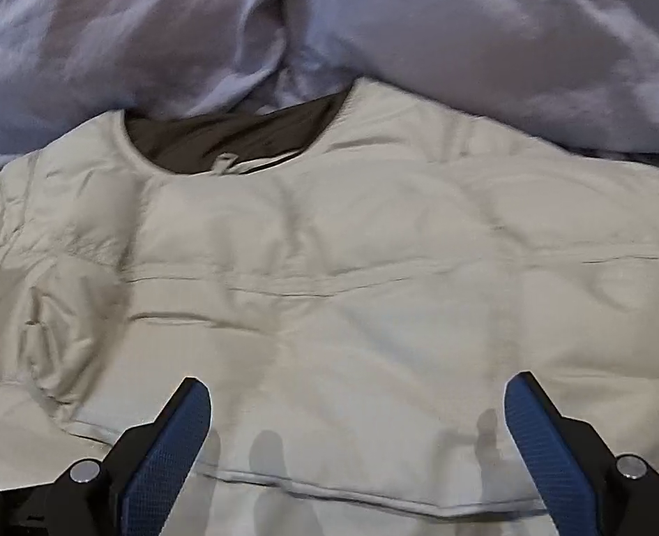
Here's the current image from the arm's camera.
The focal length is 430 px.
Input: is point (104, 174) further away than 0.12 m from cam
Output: yes
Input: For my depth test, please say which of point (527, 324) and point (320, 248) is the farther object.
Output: point (320, 248)
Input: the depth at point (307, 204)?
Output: 0.249 m
